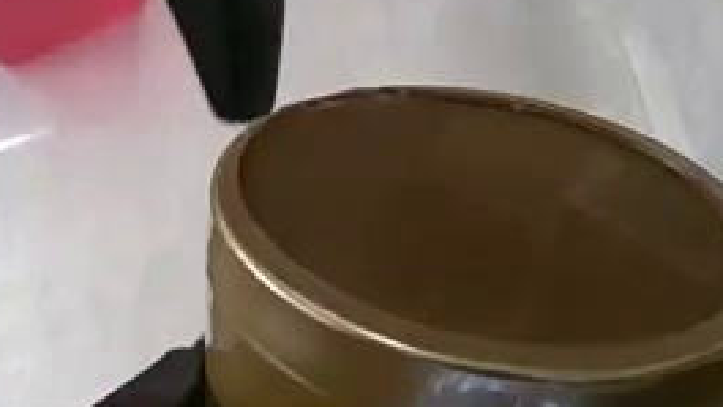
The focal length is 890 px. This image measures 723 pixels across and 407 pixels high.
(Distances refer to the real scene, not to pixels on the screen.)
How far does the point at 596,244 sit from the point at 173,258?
1.247 ft

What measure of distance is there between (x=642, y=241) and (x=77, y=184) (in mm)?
449

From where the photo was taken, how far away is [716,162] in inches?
15.00

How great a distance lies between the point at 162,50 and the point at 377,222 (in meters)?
0.453

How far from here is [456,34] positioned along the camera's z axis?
45.9 cm

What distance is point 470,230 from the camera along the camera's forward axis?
10.0cm

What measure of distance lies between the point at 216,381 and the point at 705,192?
0.184 feet

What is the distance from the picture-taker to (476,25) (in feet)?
1.500

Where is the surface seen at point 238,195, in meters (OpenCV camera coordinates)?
(-0.012, -0.001, 0.083)

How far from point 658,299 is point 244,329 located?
0.136ft

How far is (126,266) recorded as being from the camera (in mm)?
464

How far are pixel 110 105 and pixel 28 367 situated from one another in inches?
6.25

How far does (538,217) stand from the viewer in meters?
0.102

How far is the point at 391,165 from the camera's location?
10.5 cm

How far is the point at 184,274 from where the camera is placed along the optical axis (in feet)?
1.472

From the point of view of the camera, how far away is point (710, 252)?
9.0 cm

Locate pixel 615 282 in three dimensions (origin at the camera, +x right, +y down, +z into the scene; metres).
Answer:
(0.026, 0.008, 0.092)

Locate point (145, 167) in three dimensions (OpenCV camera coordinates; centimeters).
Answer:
(-11.9, -1.9, 49.0)

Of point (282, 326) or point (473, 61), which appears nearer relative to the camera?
point (282, 326)
